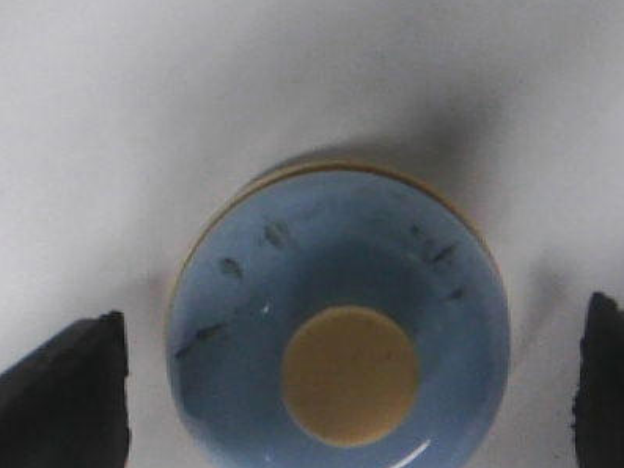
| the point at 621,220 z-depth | 150 mm. |
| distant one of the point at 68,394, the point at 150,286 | The point at 150,286. |
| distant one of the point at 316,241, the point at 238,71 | The point at 238,71. |
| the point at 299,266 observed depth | 121 mm. |
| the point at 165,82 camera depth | 149 mm. |
